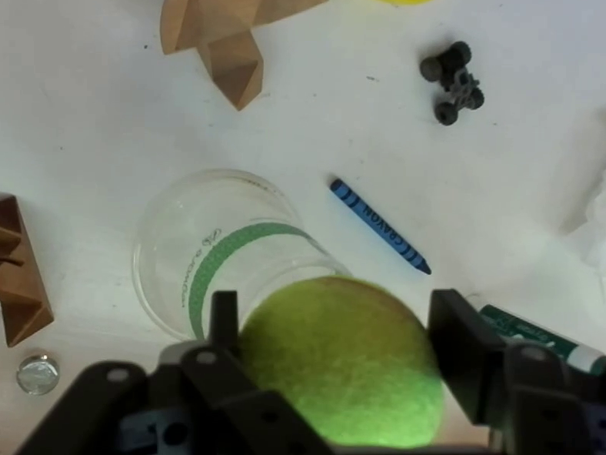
Which one is more in the foreground, the point at (272, 156) or the point at (367, 385)?
=> point at (367, 385)
What depth would a depth sensor at the camera report for the blue crayon @ (381, 227) in metres? No need to be exact. Number only.
=> 0.32
What's the camera's distance to the point at (82, 246) in metres? No need to be exact. Number only.
=> 0.26
What's the distance from my viewpoint to the point at (513, 229) in metres? No need to be exact. Number only.
=> 0.37
